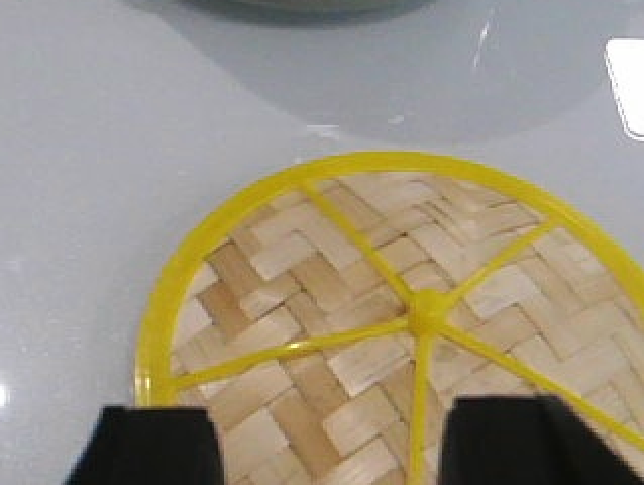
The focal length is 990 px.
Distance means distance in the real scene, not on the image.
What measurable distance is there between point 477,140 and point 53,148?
207mm

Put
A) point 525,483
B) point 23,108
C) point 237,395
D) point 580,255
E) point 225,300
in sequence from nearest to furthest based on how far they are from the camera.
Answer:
point 525,483 → point 237,395 → point 225,300 → point 580,255 → point 23,108

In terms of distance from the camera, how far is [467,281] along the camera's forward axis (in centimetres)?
39.2

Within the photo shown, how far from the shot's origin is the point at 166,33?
0.529 m

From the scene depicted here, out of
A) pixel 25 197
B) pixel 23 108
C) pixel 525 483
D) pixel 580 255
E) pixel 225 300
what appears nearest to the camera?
pixel 525 483

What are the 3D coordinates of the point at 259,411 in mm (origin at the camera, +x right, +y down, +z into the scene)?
(-23, 61, 360)

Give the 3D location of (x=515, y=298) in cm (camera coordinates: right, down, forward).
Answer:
(7.6, 2.2, 39.3)

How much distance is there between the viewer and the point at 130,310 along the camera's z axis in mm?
417

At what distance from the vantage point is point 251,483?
346mm

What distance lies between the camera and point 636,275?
42.3 cm

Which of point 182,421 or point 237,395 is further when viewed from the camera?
point 237,395

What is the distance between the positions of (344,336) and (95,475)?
282 millimetres

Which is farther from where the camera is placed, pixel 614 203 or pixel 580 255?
pixel 614 203

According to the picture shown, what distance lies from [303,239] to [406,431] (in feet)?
0.318

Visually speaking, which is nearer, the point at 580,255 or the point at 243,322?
the point at 243,322

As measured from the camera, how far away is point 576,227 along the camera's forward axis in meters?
0.435

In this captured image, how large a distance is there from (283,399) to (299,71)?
0.214 meters

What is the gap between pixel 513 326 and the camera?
38.3 cm

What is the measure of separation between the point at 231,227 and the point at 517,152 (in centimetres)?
15.7

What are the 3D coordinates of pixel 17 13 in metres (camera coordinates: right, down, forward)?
(-0.163, -0.123, 0.530)

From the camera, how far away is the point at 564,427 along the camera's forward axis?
0.101 meters

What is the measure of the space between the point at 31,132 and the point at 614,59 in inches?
12.21

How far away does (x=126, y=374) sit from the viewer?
1.304 feet
